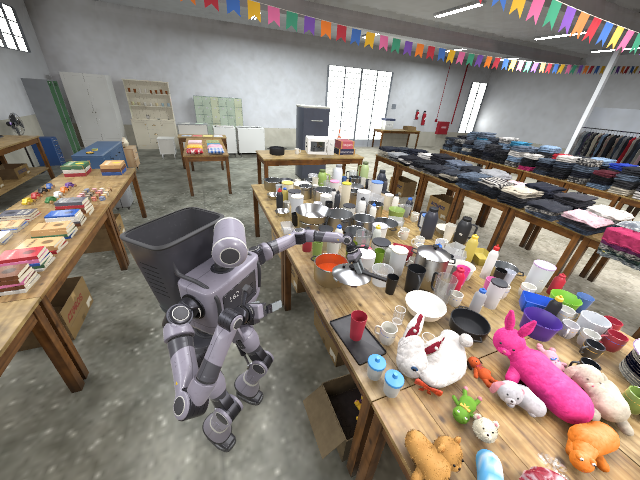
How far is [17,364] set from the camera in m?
1.974

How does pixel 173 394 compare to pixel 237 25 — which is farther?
pixel 237 25

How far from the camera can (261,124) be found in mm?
9912

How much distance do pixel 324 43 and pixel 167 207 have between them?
27.924ft

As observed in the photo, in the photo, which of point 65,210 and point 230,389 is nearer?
point 230,389

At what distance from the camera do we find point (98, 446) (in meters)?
1.566

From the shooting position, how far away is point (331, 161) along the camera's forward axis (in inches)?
179.16

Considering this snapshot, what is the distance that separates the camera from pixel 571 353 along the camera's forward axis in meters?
1.417

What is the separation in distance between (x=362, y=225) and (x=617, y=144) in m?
8.660

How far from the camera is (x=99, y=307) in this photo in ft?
8.261

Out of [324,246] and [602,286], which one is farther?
[602,286]

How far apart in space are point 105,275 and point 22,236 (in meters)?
0.953

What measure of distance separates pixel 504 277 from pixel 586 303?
0.453 metres

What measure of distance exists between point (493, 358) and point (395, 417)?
0.657 m

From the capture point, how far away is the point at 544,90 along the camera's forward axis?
10806 millimetres

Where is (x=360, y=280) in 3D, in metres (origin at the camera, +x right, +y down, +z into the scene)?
(0.235, 0.235, 1.539)

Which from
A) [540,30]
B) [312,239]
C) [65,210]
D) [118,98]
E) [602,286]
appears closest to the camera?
[312,239]

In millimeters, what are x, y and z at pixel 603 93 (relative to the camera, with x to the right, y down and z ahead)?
(9893, -5112, 9248)

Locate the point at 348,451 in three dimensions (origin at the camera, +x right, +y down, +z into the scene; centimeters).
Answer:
(16.5, 122.6, 153.6)

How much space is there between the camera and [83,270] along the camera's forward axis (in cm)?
298.5

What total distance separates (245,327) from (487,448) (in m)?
1.263

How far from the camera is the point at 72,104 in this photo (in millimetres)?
7324

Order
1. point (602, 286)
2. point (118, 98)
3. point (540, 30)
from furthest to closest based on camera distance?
1. point (118, 98)
2. point (540, 30)
3. point (602, 286)
